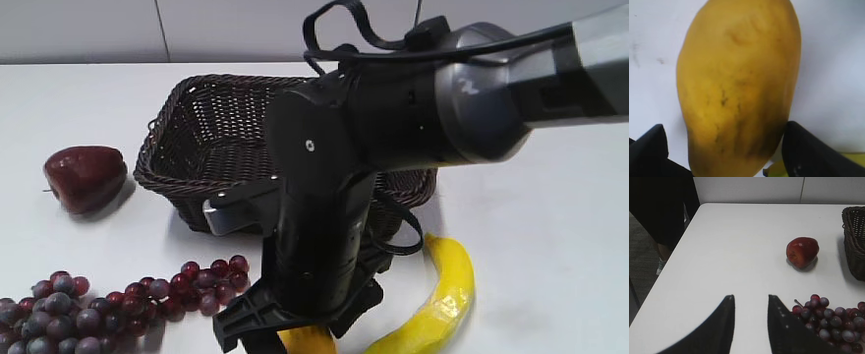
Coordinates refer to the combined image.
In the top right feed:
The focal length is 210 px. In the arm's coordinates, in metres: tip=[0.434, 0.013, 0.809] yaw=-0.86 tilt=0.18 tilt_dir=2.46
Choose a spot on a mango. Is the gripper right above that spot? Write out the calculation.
Mango: pixel (739, 86)
Spot straight below the gripper: (725, 140)
Offset right in the image ≈ 0.009 m
Offset up in the image ≈ 0.040 m
Image right, in the arm's axes = (cos(yaw), sin(yaw)) = (cos(-0.86), sin(-0.86)) = (0.652, -0.758)
Image up, in the arm's axes = (-sin(yaw), cos(yaw)) = (0.758, 0.652)
Move = offset right × image right + offset up × image up = 0.009 × (0.652, -0.758) + 0.040 × (0.758, 0.652) = (0.036, 0.019) m
New position = tip + move = (0.434, 0.013) + (0.036, 0.019) = (0.470, 0.032) m
Length of the move = √(0.036² + 0.019²) = 0.041 m
Lined up (within 0.02 m)? 0.041 ≥ 0.02, so no
